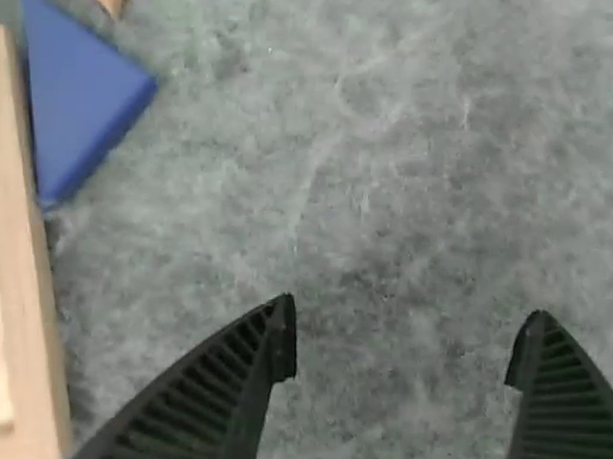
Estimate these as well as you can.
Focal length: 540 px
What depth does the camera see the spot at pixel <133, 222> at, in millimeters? 156 mm
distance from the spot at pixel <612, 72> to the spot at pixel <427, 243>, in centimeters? 8.2 cm
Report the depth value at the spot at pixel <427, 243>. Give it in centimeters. 15.9 cm
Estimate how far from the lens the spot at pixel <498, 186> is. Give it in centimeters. 16.2 cm
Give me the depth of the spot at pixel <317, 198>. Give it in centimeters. 15.9 cm
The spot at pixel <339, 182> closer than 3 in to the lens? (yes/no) no
